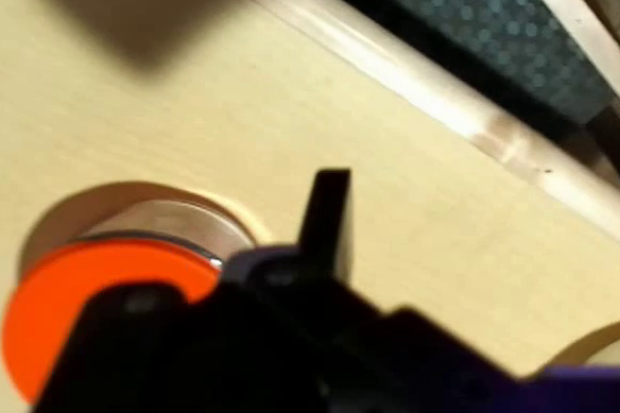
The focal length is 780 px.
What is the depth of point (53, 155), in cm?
50.2
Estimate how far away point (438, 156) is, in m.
0.509
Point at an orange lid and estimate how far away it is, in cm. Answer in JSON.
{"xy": [81, 269], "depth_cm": 43.0}
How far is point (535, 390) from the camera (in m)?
0.086
